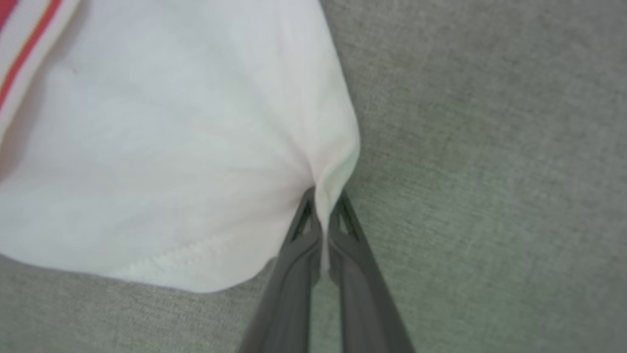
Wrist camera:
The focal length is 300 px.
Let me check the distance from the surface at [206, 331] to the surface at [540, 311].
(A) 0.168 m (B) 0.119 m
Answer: B
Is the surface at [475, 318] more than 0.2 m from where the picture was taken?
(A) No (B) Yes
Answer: A
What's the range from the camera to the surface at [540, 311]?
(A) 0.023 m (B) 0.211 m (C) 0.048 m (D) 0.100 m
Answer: D
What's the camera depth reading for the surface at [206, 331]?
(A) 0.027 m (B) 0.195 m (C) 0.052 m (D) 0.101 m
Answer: D
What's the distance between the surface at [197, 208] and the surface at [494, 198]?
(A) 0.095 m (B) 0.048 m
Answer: A
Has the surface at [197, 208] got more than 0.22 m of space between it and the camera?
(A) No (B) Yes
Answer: A
